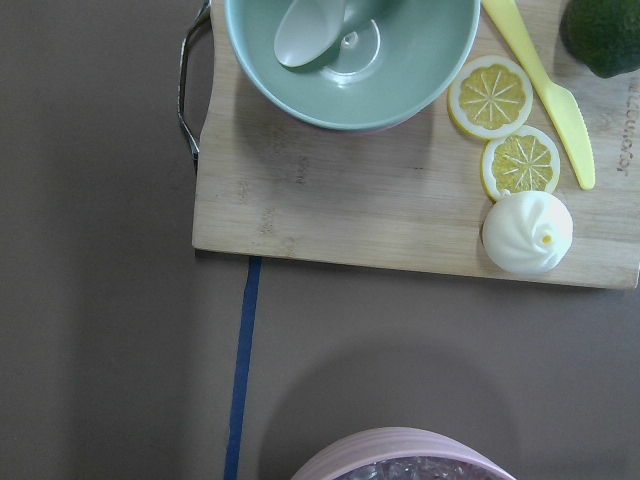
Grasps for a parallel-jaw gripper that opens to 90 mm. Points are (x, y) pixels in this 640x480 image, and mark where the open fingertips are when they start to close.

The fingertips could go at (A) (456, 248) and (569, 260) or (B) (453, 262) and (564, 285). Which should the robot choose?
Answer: A

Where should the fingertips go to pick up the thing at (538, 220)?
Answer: [[508, 285], [527, 175]]

